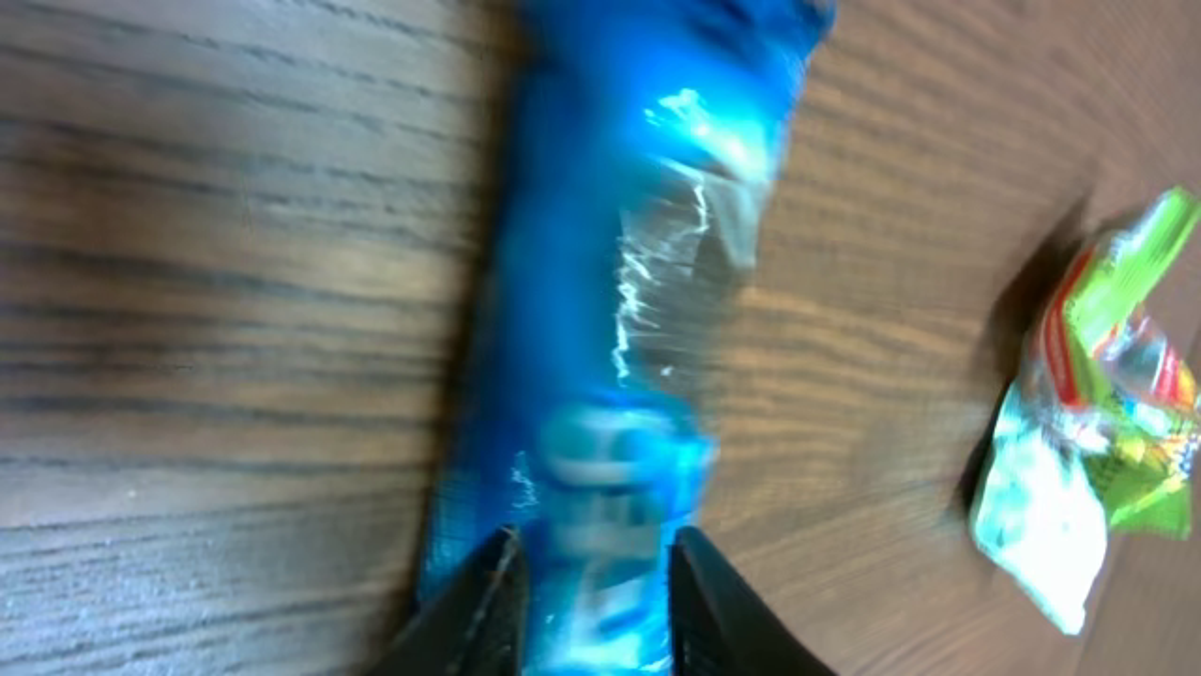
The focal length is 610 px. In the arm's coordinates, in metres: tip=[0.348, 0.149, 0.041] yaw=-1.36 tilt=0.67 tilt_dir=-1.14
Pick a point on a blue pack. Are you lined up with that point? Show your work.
Blue pack: pixel (665, 77)
Where the gripper would land if it went straight down: (571, 540)
Offset right in the picture: about 0.025 m
Offset up in the picture: about 0.072 m
Picture right, in the arm's axes = (cos(yaw), sin(yaw)) = (cos(-1.36), sin(-1.36)) = (0.209, -0.978)
Picture up, in the arm's axes = (-sin(yaw), cos(yaw)) = (0.978, 0.209)
Move = offset right * picture right + offset up * picture up = 0.025 * (0.209, -0.978) + 0.072 * (0.978, 0.209) = (0.076, -0.009) m
New position = tip + move = (0.348, 0.149) + (0.076, -0.009) = (0.424, 0.140) m
Length of the move = sqrt(0.076^2 + (-0.009)^2) = 0.077 m
Lined up (within 0.02 m)? 0.077 >= 0.02, so no
